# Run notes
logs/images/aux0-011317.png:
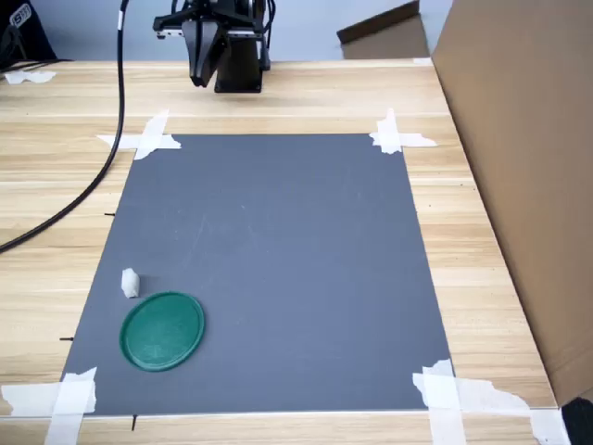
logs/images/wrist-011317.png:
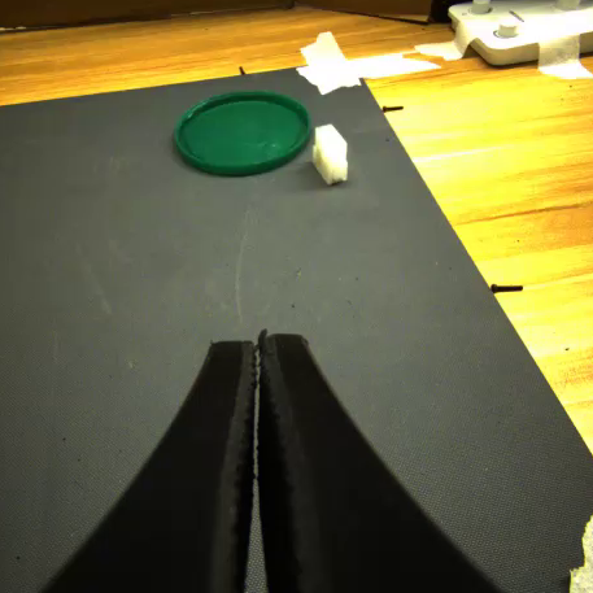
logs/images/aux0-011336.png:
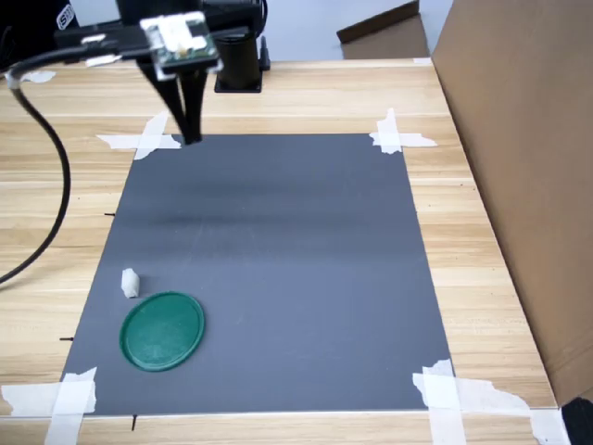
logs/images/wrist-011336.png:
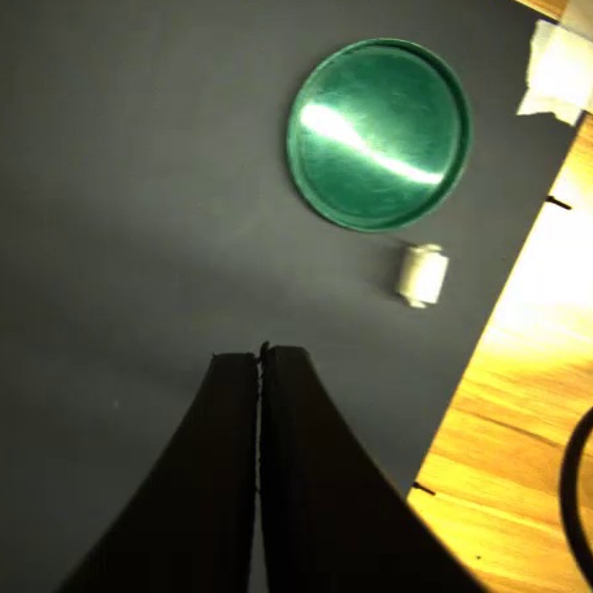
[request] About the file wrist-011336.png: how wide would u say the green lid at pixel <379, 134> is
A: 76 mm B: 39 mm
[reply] A
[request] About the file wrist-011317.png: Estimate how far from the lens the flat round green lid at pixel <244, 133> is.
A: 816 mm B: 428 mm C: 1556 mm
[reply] B
